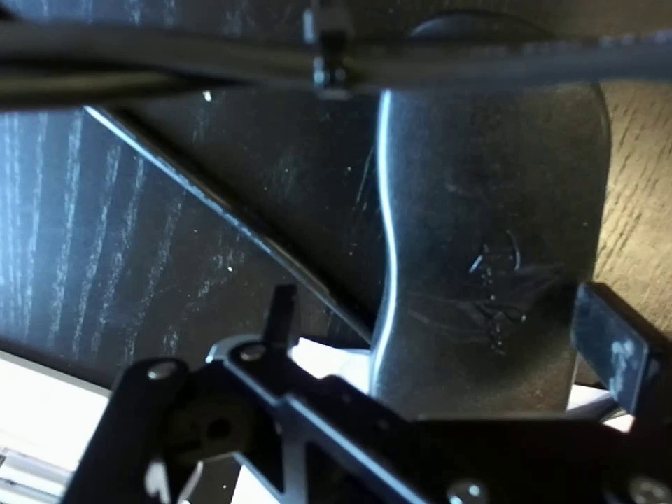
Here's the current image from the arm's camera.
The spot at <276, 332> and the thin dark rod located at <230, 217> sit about 8.7cm from each other.
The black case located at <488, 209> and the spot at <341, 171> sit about 6.6cm from each other.
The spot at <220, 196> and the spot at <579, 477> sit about 15.8cm from each other.
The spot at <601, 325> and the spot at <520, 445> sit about 7.1cm from each other.
